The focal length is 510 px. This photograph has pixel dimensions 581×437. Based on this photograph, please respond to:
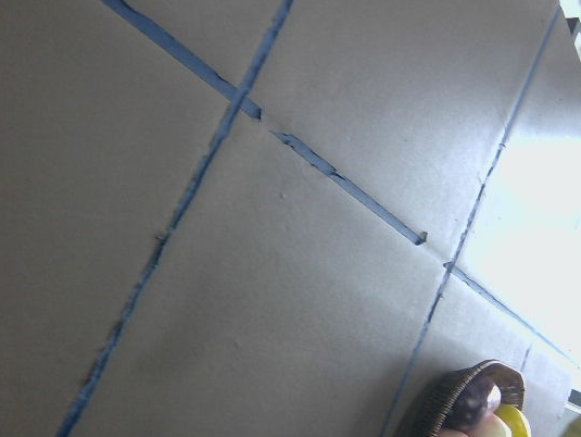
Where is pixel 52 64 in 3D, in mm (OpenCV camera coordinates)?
(-128, -83, 270)

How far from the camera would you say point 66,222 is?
0.963 feet

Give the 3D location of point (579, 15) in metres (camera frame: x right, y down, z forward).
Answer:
(0.577, -0.405, 0.992)

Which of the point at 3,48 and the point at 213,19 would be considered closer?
the point at 3,48

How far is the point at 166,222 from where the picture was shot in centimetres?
33.9

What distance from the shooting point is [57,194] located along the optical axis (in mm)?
287

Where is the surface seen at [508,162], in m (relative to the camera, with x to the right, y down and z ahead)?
(0.297, -0.076, 0.684)

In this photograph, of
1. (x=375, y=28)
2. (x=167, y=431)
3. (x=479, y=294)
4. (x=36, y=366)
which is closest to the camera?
(x=36, y=366)

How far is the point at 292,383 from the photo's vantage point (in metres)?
0.47

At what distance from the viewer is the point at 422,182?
54.6cm

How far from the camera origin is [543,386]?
1.01 metres

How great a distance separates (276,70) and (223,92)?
2.03 inches

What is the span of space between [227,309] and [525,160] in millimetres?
527

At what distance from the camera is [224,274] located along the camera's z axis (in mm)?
384

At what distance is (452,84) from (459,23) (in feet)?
0.21

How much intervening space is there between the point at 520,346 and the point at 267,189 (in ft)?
2.22

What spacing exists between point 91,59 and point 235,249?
0.17 metres

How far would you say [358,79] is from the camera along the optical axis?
0.44 meters

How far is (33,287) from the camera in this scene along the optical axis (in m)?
0.29

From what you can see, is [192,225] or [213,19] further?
[192,225]

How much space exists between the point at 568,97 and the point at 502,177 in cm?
22.6

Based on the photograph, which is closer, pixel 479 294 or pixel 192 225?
pixel 192 225

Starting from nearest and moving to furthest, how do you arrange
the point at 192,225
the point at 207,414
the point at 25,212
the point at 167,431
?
the point at 25,212
the point at 192,225
the point at 167,431
the point at 207,414
